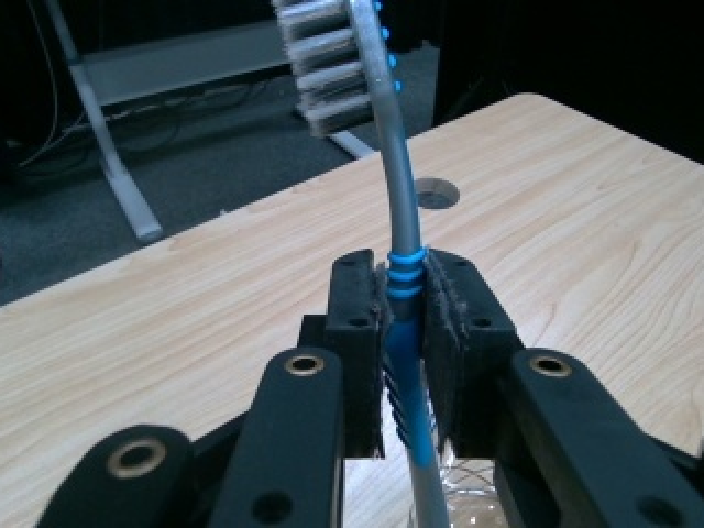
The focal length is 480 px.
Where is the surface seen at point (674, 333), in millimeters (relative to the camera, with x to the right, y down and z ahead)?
(221, 48, 325)

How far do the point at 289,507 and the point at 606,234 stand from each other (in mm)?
417

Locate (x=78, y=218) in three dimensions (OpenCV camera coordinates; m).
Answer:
(-0.815, -0.134, 1.415)

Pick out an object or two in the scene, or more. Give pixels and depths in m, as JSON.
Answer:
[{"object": "toothbrush", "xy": [403, 289], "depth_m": 0.097}]

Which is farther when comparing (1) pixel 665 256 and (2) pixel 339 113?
(1) pixel 665 256

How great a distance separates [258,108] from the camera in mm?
1913

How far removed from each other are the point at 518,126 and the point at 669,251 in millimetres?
214

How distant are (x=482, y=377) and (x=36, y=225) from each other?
5.325ft

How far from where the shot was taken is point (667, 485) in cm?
5.0

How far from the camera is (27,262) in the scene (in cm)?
128.4

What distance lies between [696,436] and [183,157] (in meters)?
1.652

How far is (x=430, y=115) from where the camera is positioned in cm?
189.9

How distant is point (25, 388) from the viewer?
29.0 cm

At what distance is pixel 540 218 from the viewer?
1.352 ft

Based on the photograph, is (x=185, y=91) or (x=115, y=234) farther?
(x=185, y=91)

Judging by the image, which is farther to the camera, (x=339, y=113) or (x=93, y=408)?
(x=93, y=408)

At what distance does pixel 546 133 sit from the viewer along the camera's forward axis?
0.516m

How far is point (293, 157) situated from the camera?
1.667 metres
